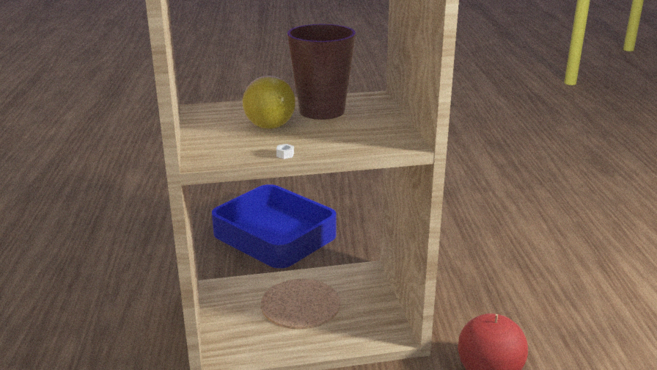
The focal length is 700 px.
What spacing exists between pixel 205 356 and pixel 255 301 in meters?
0.116

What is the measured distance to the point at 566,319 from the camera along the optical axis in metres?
0.885

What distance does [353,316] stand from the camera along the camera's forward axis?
87.3 centimetres

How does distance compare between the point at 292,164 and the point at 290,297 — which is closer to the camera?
the point at 292,164

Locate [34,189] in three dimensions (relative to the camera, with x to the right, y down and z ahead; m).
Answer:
(-0.510, 0.008, 1.209)

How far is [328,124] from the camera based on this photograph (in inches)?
30.41

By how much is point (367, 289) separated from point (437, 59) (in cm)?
36.4

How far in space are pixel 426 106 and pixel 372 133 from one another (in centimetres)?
6.7

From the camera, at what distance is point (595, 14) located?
233.0 cm

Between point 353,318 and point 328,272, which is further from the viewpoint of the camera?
point 328,272

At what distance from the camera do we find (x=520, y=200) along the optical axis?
1.170 meters

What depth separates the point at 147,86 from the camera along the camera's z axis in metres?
1.693

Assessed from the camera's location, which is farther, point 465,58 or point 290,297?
point 465,58

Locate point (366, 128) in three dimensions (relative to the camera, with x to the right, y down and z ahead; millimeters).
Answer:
(42, -62, 763)

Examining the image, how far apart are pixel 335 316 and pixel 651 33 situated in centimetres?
169.1

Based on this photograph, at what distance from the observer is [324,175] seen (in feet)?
4.114

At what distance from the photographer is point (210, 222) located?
1108 mm

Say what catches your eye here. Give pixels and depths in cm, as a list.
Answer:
- cup (321, 68): 75.1 cm
- coaster (300, 304): 88.9 cm
- nut (284, 151): 68.9 cm
- tray (274, 224): 109.5 cm
